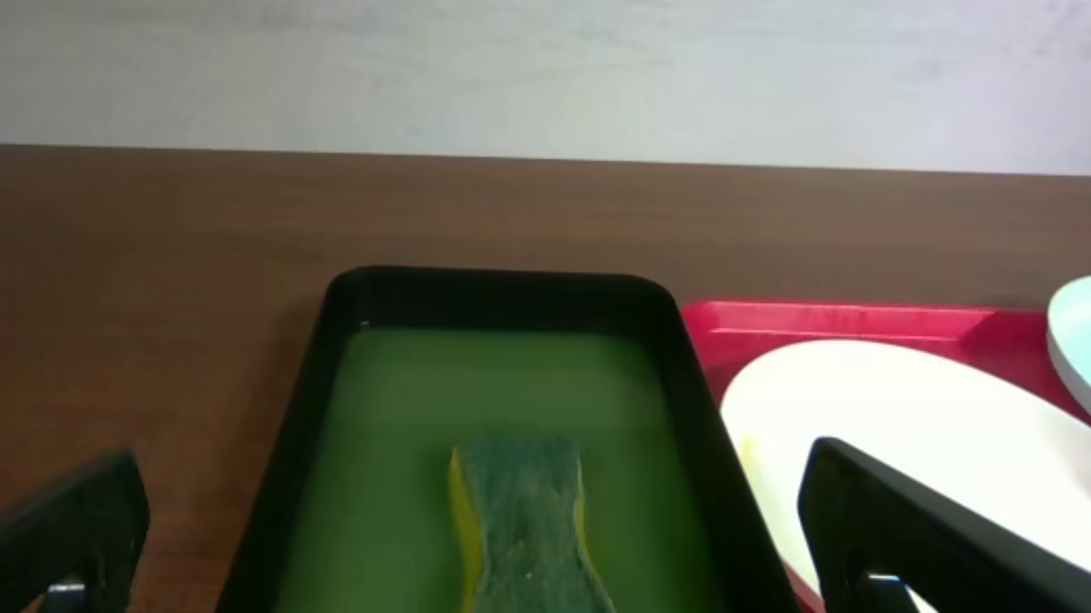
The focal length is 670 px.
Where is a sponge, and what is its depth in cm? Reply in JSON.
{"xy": [514, 475], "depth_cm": 27.1}
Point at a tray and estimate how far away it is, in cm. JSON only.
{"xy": [551, 347], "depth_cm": 38.0}
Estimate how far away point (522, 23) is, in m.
0.56
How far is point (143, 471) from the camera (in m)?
0.30
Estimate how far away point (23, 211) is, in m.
0.50
